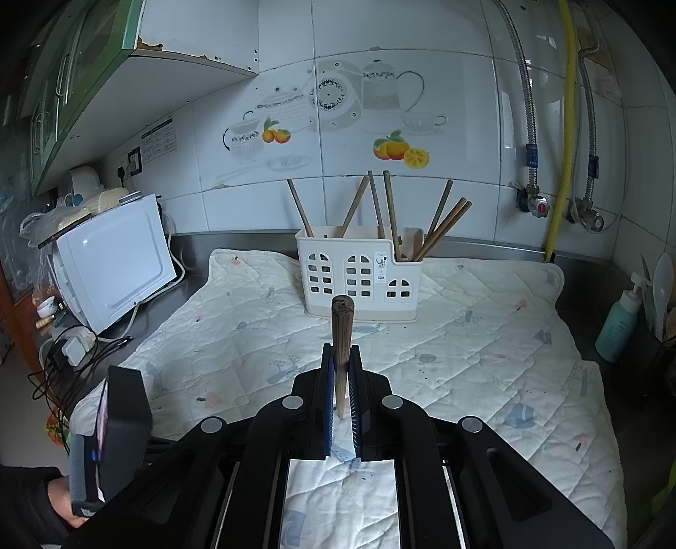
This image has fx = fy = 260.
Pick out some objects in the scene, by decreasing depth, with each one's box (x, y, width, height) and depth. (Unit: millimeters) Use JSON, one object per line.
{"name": "white plastic utensil basket", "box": [296, 226, 127, 95], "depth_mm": 380}
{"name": "white quilted mat", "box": [71, 250, 555, 299], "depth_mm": 352}
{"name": "water valve", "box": [517, 185, 34, 33], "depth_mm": 325}

